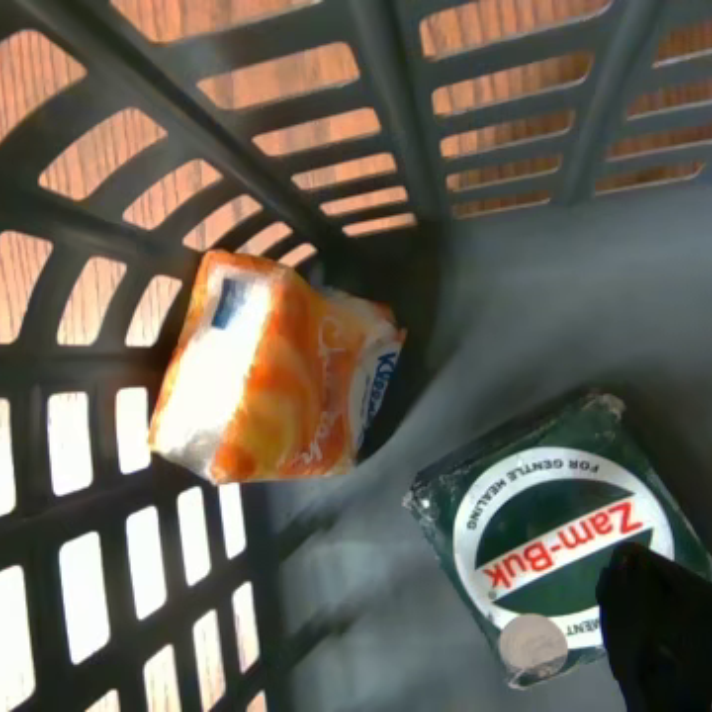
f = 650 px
- the green packet at (548, 493) side relative to gripper (left/right): right
- planar TCP move to the orange Kleenex tissue pack at (285, 356): right: 0.1 centimetres / up: 0.7 centimetres
- end effector to the green packet at (548, 493) axial: 6.9 centimetres
